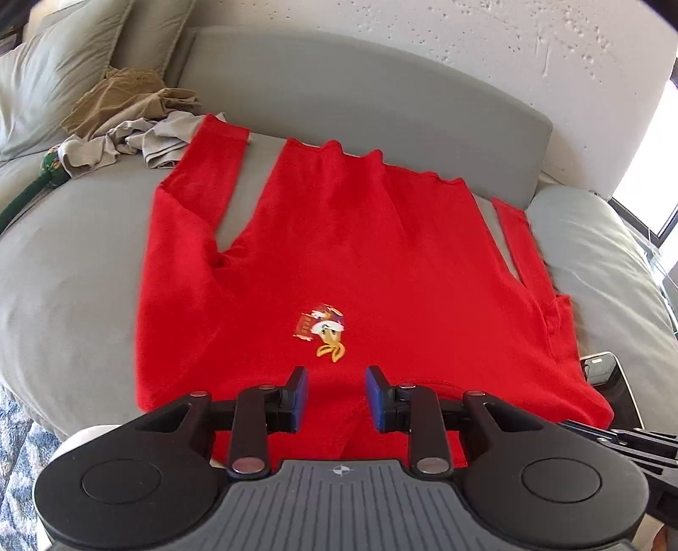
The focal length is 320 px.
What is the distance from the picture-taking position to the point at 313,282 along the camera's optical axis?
276 mm

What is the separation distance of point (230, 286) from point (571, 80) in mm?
909

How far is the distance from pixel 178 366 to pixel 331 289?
0.482 ft

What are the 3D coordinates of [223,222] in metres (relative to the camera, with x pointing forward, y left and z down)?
(0.332, 0.136, -0.083)

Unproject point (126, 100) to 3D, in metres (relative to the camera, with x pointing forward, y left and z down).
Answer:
(0.443, 0.455, -0.408)

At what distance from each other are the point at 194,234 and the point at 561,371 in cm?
38.3

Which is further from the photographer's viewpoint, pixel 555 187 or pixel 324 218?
pixel 555 187

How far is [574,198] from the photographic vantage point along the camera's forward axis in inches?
21.27

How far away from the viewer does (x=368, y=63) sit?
52.9 cm

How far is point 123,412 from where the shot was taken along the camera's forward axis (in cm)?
16.6

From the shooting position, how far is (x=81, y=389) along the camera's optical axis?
6.41 inches

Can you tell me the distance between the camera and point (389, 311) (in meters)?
0.275

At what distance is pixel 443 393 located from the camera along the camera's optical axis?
216mm

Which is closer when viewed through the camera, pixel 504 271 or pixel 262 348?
pixel 262 348

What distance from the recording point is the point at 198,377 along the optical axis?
17.5 cm

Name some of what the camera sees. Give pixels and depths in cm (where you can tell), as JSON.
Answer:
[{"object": "phone", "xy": [601, 373], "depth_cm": 28.0}, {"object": "patterned rug", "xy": [16, 444]}, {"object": "red long-sleeved shirt", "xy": [360, 254], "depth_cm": 34.1}, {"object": "small duck emblem", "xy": [323, 328], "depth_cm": 23.8}, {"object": "grey sofa seat", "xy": [76, 276], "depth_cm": 22.6}]

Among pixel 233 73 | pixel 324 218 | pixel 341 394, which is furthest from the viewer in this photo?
pixel 233 73

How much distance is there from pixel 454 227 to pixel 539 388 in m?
0.276
